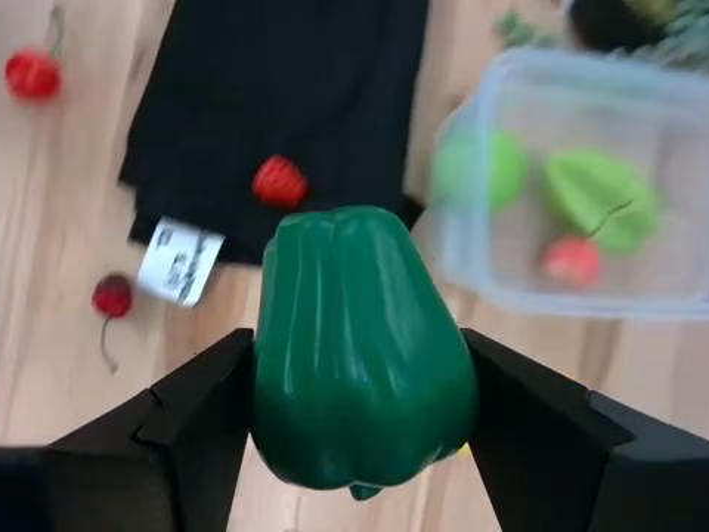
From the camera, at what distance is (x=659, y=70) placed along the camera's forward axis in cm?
25.2

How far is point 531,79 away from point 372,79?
87 millimetres

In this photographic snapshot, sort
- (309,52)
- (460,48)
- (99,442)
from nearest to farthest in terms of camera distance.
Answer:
(99,442) < (309,52) < (460,48)

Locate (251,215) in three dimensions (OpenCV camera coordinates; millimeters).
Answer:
(-58, -29, 266)

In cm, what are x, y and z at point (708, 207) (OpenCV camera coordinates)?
(21.4, -3.5, 30.6)

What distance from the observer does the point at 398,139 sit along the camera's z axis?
0.279 meters

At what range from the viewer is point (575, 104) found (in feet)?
0.899

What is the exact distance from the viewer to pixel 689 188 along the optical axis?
362mm

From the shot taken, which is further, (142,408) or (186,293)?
(186,293)

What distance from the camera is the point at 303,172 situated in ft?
0.891

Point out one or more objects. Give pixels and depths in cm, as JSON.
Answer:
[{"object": "green pepper", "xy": [358, 362], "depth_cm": 8.0}]

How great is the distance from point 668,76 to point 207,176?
0.800 ft

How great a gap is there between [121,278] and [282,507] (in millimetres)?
161

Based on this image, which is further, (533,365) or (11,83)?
(11,83)

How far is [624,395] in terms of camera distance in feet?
1.144

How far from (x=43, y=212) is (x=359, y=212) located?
222 mm

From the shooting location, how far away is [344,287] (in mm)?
86

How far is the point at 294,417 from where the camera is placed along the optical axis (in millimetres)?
80
